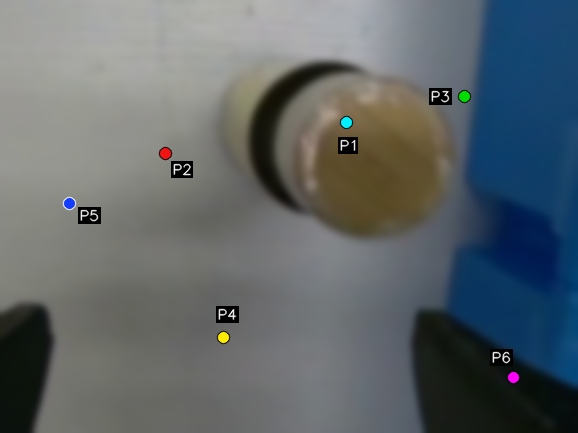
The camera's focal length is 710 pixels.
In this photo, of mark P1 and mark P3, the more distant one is mark P3.
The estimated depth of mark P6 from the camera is 10 cm.
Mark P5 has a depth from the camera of 27 cm.
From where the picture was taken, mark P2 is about 27 cm away.
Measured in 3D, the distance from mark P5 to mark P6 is 20 cm.
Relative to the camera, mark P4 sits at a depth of 28 cm.
